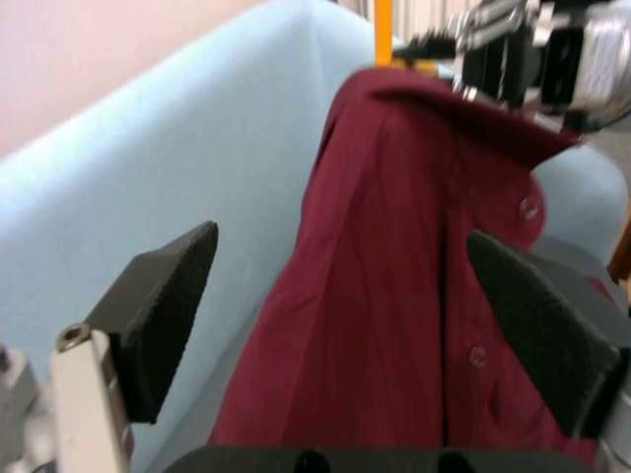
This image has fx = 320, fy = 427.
Input: please estimate depth for the surface at [590, 187]
Output: roughly 20.6 inches
Input: Estimate how far from the lens the surface at [572, 367] is.
Output: roughly 3.0 inches
Input: Can you tell me which is farther away, the surface at [523, 171] or the surface at [500, 283]?
Output: the surface at [523, 171]
